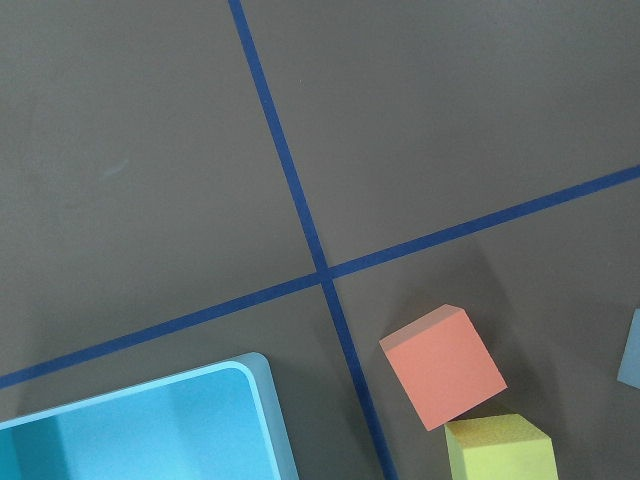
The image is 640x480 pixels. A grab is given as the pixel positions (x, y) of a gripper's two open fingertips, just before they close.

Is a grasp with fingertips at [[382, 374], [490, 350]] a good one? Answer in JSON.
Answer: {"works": true}

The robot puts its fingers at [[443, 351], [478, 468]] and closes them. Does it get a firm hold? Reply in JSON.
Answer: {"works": false, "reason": "finger_hits_object"}

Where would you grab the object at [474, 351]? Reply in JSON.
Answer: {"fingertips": [[387, 388], [486, 334]]}

